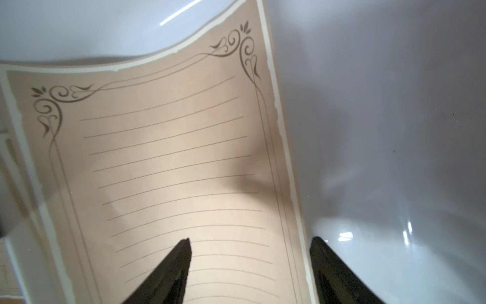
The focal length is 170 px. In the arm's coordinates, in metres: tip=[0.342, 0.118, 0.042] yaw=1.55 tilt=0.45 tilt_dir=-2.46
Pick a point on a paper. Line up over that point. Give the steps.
Paper: pixel (150, 140)
Going straight down, the gripper lands at: (259, 219)
Offset right in the picture ≈ -0.085 m
Offset up in the picture ≈ 0.052 m
Picture right, in the arm's axes = (cos(yaw), sin(yaw)) = (cos(1.55), sin(1.55)) = (0.021, 1.000)
Picture up, in the arm's axes = (-sin(yaw), cos(yaw)) = (-1.000, 0.021)
Move = offset right * picture right + offset up * picture up = -0.085 * (0.021, 1.000) + 0.052 * (-1.000, 0.021) = (-0.054, -0.084) m
Target = tip + move = (0.342, 0.118) + (-0.054, -0.084) = (0.288, 0.034) m
Length of the move = sqrt((-0.054)^2 + (-0.084)^2) = 0.100 m
Lined up before the move (within 0.02 m)? 0.100 >= 0.02, so no
